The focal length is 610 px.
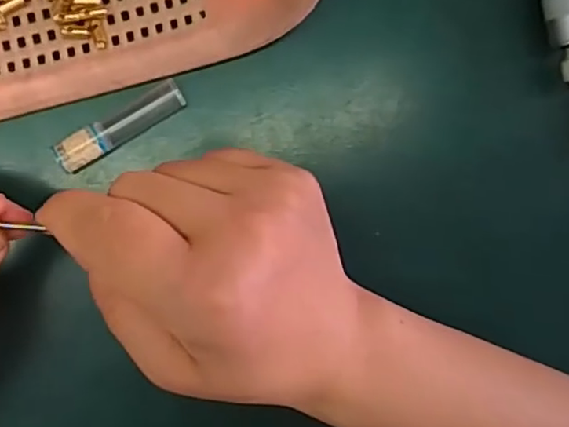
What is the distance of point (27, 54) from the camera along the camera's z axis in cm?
24.0

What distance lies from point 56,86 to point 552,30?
205mm

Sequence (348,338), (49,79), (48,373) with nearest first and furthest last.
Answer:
1. (348,338)
2. (49,79)
3. (48,373)

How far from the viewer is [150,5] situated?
0.244 metres

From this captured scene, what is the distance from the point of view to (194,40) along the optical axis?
242 millimetres

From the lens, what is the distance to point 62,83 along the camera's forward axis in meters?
0.240

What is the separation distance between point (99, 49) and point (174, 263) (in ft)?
0.384

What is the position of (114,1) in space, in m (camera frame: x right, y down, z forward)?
(-0.068, -0.084, 0.244)

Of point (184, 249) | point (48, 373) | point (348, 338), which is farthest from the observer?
point (48, 373)

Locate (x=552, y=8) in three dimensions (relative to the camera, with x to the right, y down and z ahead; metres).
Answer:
(0.111, -0.085, 0.258)

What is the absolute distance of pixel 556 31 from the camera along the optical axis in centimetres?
25.8

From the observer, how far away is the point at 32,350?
263 millimetres

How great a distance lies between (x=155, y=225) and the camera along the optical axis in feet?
0.554

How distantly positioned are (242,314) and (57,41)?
14.4 centimetres

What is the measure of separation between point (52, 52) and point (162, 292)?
0.417ft

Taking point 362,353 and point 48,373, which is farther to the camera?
point 48,373

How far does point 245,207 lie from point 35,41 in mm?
128

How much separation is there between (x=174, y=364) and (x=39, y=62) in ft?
0.440

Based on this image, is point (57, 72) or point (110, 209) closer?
point (110, 209)

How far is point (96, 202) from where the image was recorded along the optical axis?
17.2 centimetres

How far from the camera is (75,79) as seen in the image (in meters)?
0.241

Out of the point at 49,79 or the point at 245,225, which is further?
the point at 49,79

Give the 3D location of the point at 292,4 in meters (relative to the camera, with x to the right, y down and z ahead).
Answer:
(0.003, -0.077, 0.226)
